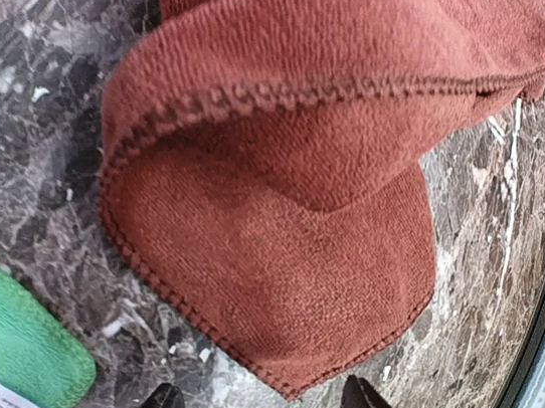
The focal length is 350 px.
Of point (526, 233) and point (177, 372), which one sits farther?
point (526, 233)

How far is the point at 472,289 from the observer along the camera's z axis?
166 mm

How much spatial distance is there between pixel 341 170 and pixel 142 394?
10.1 centimetres

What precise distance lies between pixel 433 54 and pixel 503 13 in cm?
10.0

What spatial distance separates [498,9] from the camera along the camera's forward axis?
12.1 cm

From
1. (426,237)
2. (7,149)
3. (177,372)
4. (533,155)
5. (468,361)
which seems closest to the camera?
(7,149)

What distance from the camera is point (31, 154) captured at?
0.090m

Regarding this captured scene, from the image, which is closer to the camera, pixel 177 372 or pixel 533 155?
pixel 177 372

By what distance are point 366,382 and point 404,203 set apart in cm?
6.9

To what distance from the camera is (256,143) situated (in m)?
0.081

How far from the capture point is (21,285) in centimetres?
8.9

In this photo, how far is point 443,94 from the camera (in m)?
0.083

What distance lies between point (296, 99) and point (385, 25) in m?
0.028

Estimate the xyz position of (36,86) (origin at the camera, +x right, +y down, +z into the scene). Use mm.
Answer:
(-76, -39, 89)

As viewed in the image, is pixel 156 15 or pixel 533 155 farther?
pixel 533 155

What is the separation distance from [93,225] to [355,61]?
3.47 inches

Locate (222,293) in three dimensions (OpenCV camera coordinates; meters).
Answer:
(-0.016, 0.029, 0.107)

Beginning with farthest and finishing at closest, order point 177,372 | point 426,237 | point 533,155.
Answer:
point 533,155, point 426,237, point 177,372

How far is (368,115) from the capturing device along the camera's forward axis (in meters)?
0.078

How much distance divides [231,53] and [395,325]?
0.117 metres

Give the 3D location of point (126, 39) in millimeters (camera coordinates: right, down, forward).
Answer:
(-48, -56, 100)

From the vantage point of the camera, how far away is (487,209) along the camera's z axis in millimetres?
168

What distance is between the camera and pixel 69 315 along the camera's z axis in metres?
0.095
